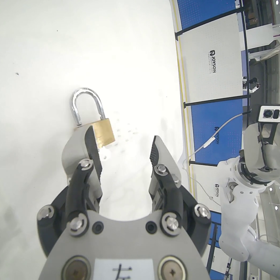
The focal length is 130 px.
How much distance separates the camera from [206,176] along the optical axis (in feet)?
11.198

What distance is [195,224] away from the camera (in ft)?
0.221

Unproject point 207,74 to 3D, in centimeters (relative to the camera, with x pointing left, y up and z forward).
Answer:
(-126.1, 122.1, 243.4)

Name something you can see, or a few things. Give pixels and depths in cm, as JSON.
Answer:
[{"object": "small golden brass padlock", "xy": [103, 130], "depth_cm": 15.6}, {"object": "silver key", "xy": [105, 154], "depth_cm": 19.1}]

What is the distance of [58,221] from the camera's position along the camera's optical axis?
0.208ft

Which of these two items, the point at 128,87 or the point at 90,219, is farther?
the point at 128,87

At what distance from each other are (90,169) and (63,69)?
0.397ft

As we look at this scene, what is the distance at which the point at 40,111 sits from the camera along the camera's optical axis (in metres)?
0.115

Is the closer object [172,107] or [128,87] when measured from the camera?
[128,87]

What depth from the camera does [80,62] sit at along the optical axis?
148mm

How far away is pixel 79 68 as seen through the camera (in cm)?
14.8

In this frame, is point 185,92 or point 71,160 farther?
point 185,92

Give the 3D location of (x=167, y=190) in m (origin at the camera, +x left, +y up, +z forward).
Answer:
(-0.016, -0.031, 0.079)

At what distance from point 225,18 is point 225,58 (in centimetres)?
62.4

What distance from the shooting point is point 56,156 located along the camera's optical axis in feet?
0.429

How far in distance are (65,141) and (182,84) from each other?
3.044 m

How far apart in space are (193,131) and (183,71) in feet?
4.341

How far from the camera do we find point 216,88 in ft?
8.073
